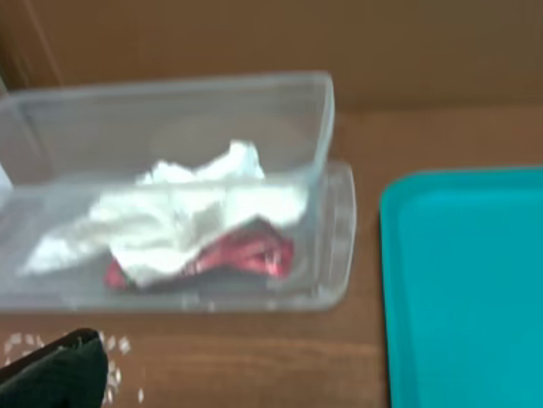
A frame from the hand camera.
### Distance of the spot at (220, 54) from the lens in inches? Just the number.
24

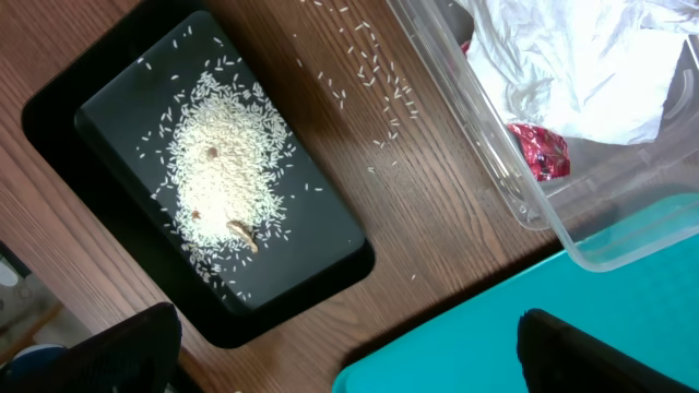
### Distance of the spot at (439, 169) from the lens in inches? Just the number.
12

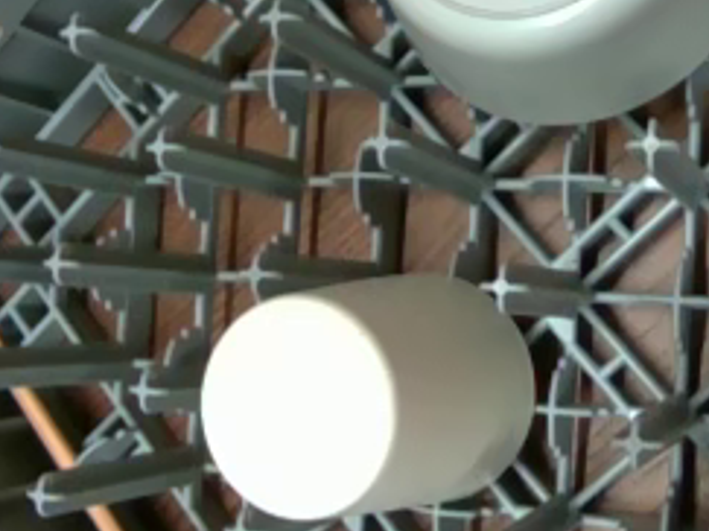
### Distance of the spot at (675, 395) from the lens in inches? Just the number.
11

